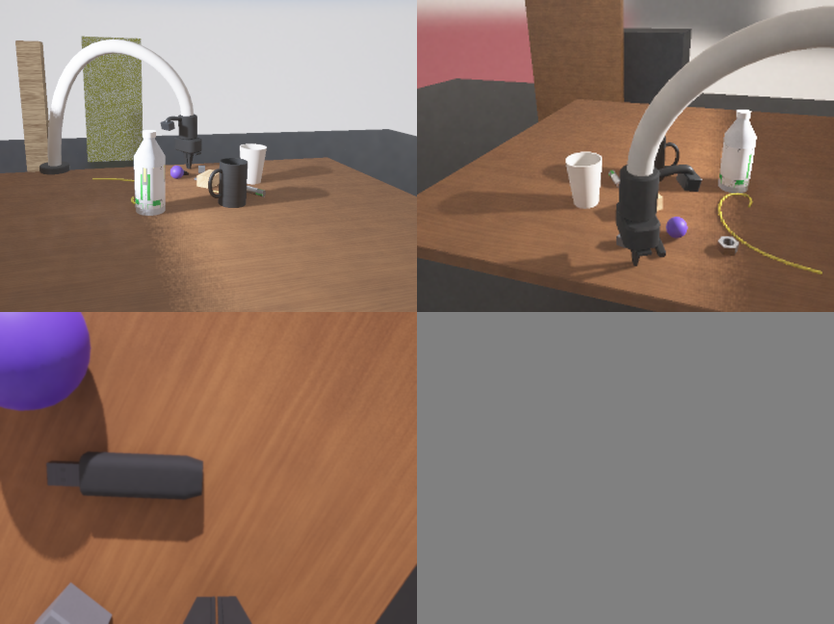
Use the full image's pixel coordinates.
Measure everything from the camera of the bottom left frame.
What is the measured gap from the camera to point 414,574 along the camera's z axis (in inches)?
37.52

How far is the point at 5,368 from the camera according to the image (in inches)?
3.91

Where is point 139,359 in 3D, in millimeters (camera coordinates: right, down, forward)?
(-24, -38, 135)

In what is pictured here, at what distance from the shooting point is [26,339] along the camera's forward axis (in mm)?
98

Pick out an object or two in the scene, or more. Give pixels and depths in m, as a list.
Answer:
- ball (41, 357): 0.101 m
- plug (130, 475): 0.131 m

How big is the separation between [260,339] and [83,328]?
2.28 inches

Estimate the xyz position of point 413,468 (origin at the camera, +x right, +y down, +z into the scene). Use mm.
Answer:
(75, 0, 142)

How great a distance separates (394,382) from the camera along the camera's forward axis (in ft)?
0.444

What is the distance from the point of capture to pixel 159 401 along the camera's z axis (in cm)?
13.8

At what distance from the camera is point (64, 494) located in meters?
0.146

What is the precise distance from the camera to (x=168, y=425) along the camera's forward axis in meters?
0.140

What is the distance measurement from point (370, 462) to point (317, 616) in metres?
0.065

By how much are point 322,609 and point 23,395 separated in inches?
5.19

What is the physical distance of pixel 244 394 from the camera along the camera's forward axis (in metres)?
0.137
